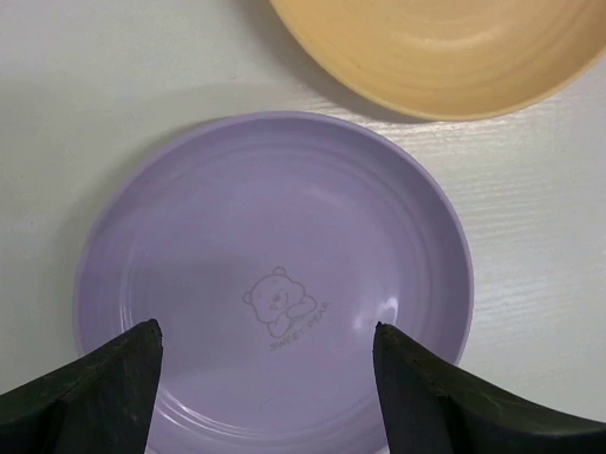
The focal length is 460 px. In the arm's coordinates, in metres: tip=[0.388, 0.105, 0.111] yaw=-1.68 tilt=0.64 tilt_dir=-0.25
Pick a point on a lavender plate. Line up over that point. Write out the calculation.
Lavender plate: at (274, 234)
Spot straight below the gripper: (256, 270)
Error right in the image ≈ 0.009 m
Error up in the image ≈ 0.018 m
Image right, in the arm's axes = (cos(yaw), sin(yaw)) = (cos(-1.68), sin(-1.68)) = (-0.109, -0.994)
Image up, in the arm's axes = (-sin(yaw), cos(yaw)) = (0.994, -0.109)
Move = error right · image right + error up · image up = 0.009 · (-0.109, -0.994) + 0.018 · (0.994, -0.109) = (0.017, -0.011) m
Target = tip + move = (0.388, 0.105) + (0.017, -0.011) = (0.405, 0.094) m
Distance to move = √(0.017² + (-0.011)²) = 0.02025 m
Lined up before moving (within 0.02 m)? 0.02025 ≥ 0.02, so no
